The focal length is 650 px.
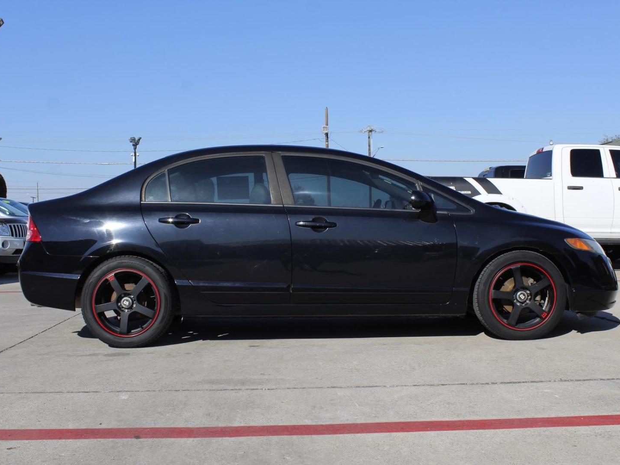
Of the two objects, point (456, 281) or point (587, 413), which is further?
point (456, 281)

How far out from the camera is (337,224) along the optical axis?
16.8ft

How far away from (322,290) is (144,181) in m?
1.67

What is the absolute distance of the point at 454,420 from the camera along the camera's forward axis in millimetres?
3481

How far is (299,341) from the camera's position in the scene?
544 cm

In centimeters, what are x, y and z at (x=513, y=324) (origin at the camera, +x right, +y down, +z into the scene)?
(164, 74, 524)

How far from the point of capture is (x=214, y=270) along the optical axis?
5.07m

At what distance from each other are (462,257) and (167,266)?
232cm

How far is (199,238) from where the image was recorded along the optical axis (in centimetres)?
504

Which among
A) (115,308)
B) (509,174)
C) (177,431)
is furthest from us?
(509,174)

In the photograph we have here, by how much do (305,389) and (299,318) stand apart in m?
2.53

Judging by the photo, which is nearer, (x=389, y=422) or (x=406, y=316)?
(x=389, y=422)

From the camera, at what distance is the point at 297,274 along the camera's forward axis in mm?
5083

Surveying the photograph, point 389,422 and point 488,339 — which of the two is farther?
point 488,339

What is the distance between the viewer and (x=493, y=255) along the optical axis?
521cm

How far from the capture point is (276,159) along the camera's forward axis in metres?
5.32

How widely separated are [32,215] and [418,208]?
3067 millimetres

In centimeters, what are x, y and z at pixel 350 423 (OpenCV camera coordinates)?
(22, 102, 347)

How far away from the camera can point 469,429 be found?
3.35m

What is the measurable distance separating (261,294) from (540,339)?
7.62 feet

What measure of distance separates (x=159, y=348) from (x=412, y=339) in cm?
207

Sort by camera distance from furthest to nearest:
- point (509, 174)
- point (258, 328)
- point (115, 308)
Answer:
point (509, 174) → point (258, 328) → point (115, 308)

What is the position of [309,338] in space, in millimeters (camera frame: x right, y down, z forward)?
(-6, 906, 5567)
